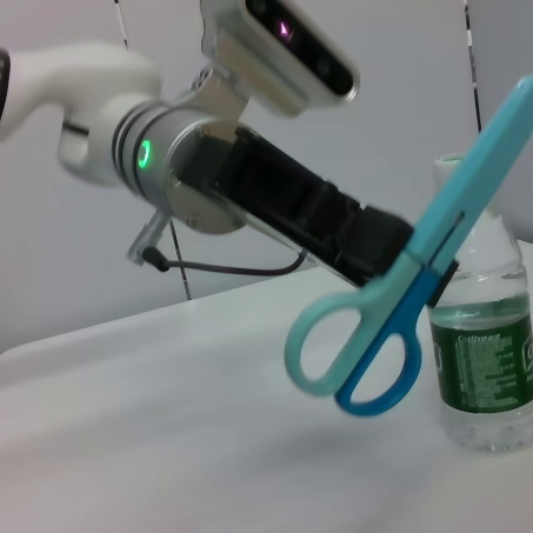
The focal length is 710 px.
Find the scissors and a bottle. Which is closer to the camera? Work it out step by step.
Scissors: pixel (391, 302), depth ≈ 31.1 cm
Bottle: pixel (482, 312), depth ≈ 40.3 cm
Comparison: 31.1 < 40.3
Closer: scissors
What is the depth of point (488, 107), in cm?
87.4
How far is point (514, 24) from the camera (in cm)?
78.1
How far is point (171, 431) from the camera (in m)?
0.527
